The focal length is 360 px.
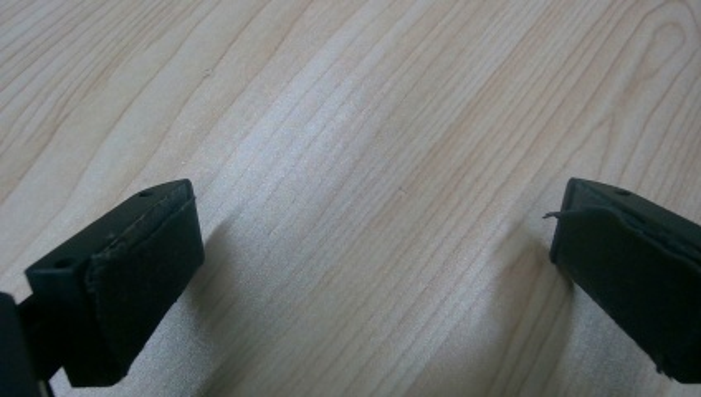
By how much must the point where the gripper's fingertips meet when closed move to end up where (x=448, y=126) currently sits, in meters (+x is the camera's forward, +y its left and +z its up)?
(0.000, -0.021, 0.024)

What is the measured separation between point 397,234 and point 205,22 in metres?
0.103

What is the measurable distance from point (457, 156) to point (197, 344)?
8.7cm

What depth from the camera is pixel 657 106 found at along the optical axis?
11.5 cm

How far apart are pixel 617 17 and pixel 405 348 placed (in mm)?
142

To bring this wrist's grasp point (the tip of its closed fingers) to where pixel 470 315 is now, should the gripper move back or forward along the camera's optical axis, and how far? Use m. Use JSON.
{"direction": "back", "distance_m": 0.021}

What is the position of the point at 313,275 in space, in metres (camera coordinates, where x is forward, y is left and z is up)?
(0.094, 0.010, -0.020)

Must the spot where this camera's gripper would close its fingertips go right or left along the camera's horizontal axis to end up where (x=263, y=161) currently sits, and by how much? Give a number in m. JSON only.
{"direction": "left", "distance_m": 0.036}

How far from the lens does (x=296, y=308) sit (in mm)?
90

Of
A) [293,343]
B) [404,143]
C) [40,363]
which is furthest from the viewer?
[404,143]

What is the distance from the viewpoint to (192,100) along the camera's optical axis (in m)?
0.115

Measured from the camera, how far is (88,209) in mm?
100

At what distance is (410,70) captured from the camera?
0.396 feet

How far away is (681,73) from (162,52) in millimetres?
177

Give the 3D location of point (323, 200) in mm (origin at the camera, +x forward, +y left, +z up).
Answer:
(102, 8, -1)

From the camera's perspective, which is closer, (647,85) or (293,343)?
(293,343)

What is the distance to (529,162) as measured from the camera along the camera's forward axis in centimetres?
10.7

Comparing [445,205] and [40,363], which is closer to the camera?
[40,363]

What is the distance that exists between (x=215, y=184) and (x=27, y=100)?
0.234ft

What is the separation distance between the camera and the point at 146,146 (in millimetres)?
108

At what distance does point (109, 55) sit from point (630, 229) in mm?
155

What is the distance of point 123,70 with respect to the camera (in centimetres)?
12.0

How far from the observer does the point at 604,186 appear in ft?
0.256

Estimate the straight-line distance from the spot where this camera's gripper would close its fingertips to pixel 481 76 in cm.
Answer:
5.5

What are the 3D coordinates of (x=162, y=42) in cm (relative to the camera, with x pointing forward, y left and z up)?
(12.5, 6.6, 5.5)

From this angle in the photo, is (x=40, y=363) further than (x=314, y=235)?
No

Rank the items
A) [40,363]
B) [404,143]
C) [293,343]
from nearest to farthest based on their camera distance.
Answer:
1. [40,363]
2. [293,343]
3. [404,143]
